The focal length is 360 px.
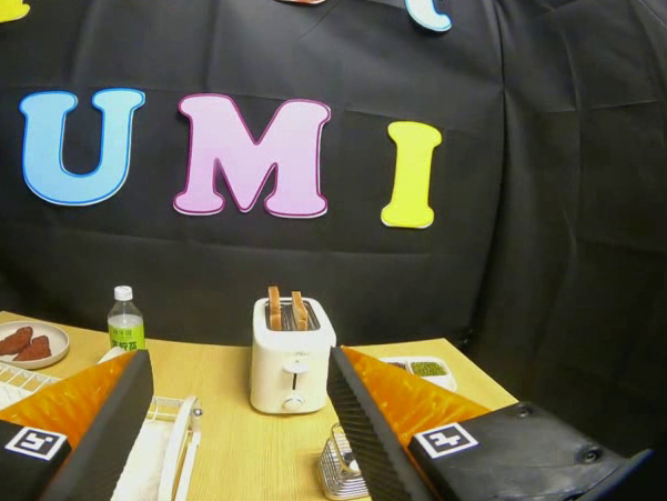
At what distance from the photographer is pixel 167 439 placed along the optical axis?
39.8 cm

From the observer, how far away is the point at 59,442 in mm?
59

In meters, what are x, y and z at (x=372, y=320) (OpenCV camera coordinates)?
(0.104, 0.204, 0.915)

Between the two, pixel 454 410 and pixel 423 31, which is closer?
pixel 454 410

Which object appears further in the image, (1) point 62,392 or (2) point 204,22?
(2) point 204,22

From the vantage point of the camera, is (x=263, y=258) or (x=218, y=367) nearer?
(x=218, y=367)

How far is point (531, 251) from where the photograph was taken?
3.090 ft

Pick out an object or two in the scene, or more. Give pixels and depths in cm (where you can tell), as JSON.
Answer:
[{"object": "clear bottle", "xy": [125, 322]}, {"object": "small wire-mesh basket", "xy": [343, 466]}, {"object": "white toaster", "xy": [291, 363], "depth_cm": 47.6}]

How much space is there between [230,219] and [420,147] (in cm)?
51.6

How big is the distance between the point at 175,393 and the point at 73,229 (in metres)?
0.47

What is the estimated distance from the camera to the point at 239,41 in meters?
0.69

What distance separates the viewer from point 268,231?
0.79 m

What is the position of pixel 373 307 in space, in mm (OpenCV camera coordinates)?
(105, 164, 908)

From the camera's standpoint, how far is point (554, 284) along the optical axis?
34.38 inches

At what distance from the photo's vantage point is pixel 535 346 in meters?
0.90

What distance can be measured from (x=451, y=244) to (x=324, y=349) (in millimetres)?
598

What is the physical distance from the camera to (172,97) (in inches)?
26.14

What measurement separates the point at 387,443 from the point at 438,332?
0.99 m
